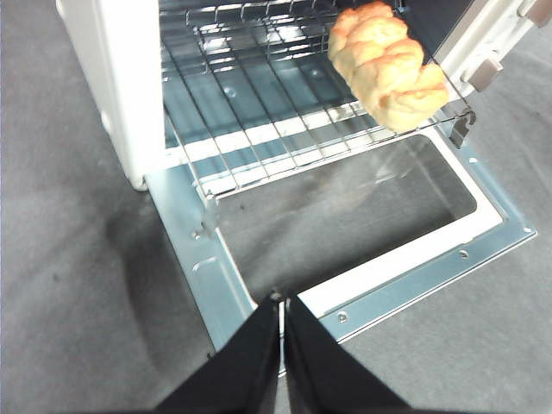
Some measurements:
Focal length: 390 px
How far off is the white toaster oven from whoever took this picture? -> Measured from the camera, the white toaster oven is 26 centimeters away.
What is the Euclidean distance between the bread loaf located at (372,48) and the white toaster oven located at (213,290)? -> The straight-line distance between the bread loaf located at (372,48) and the white toaster oven located at (213,290) is 21 centimeters.
